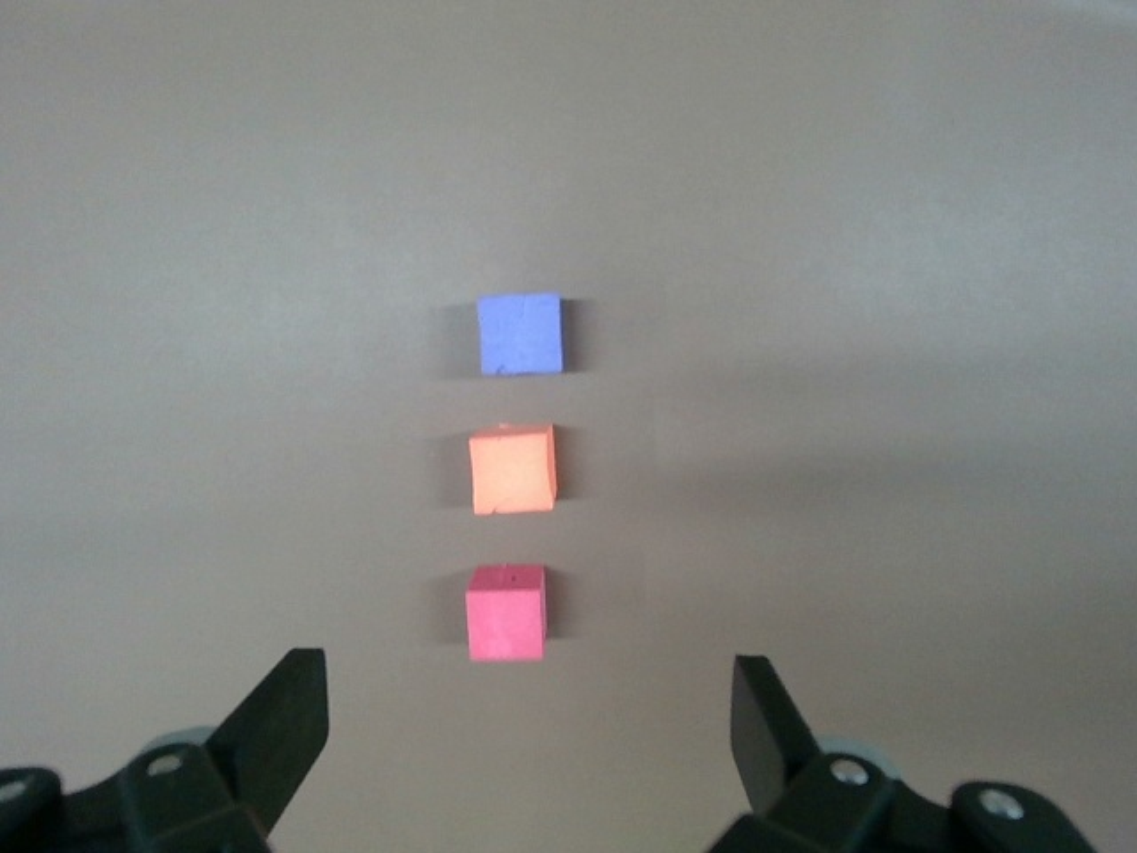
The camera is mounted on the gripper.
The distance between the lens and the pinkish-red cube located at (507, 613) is 21.6 inches.
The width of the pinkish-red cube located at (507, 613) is 2.5 inches.
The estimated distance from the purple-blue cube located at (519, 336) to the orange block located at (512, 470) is 4.0 inches.
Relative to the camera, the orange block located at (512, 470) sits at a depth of 20.9 inches.
